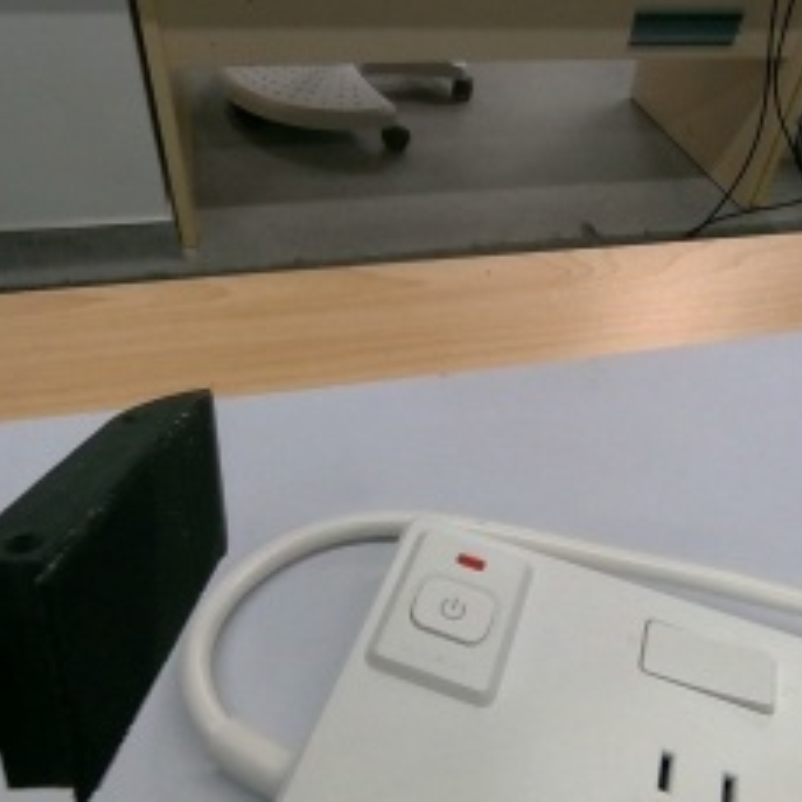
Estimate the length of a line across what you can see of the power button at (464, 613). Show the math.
True span ~ 1.8 cm
Edge pixels: (419, 599), (492, 623)
Span in the image = sqrt((492 - 419)**2 + (623 - 599)**2) = 77 px
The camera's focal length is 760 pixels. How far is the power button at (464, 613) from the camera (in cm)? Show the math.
Distance from the camera = focal length * true span / span in the image = 760 * 1.8 / 77 = 17.8 cm
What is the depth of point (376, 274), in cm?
34.8
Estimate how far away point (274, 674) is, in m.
0.19
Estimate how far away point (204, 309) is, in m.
0.32
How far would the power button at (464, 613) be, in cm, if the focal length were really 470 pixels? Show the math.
Distance from the camera = focal length * true span / span in the image = 470 * 1.8 / 77 = 11.0 cm
